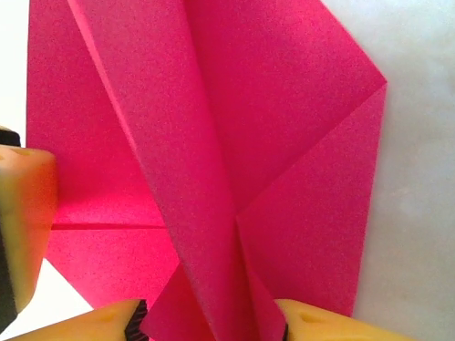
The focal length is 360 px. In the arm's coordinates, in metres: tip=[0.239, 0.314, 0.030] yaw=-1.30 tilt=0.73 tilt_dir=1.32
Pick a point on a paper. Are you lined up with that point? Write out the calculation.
Paper: pixel (206, 106)
Where the gripper would land if lowered straight down: (207, 316)
Gap right in the picture: about -0.006 m
Gap up in the picture: about 0.054 m
Picture right, in the arm's axes = (cos(yaw), sin(yaw)) = (cos(-1.30), sin(-1.30)) = (0.267, -0.964)
Picture up, in the arm's axes = (-sin(yaw), cos(yaw)) = (0.964, 0.267)
Move = gap right * picture right + gap up * picture up = -0.006 * (0.267, -0.964) + 0.054 * (0.964, 0.267) = (0.050, 0.020) m
New position = tip + move = (0.239, 0.314) + (0.050, 0.020) = (0.289, 0.334) m
Distance to move = sqrt(0.050^2 + 0.020^2) = 0.054 m
Lined up (within 0.02 m)? 0.054 >= 0.02, so no
